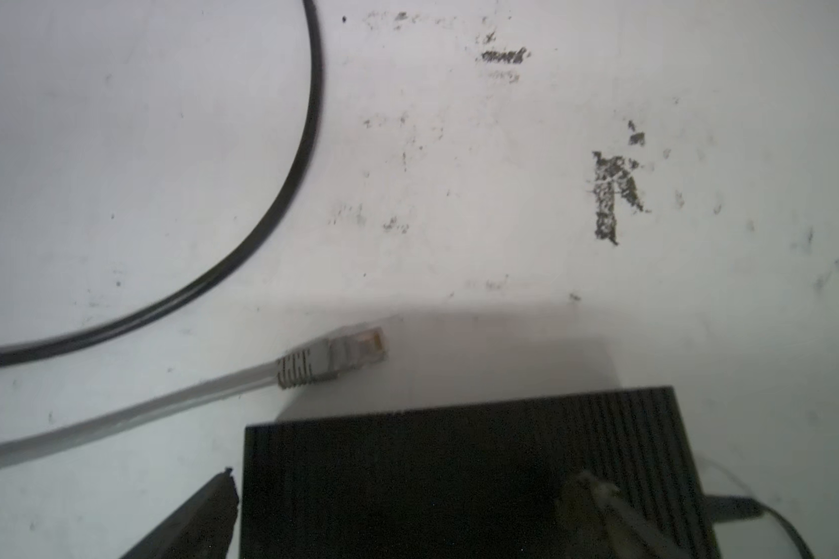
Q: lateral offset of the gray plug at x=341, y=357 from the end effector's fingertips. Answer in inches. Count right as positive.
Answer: -0.9
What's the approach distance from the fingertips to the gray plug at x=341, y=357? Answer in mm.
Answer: 46
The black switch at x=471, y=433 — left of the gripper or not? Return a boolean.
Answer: False
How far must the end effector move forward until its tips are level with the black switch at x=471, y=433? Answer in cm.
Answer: 1.4
